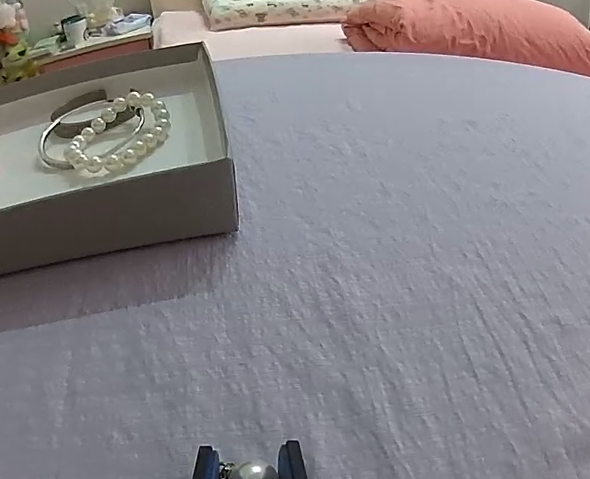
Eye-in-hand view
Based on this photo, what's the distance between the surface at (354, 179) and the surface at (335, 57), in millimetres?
approximately 218 millimetres

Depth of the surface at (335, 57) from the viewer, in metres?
approximately 0.405 metres

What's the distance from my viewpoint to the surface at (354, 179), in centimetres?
approximately 23.5 centimetres

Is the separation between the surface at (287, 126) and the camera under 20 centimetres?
no

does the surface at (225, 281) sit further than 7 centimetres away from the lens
yes

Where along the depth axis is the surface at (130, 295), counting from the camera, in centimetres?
approximately 17.2 centimetres

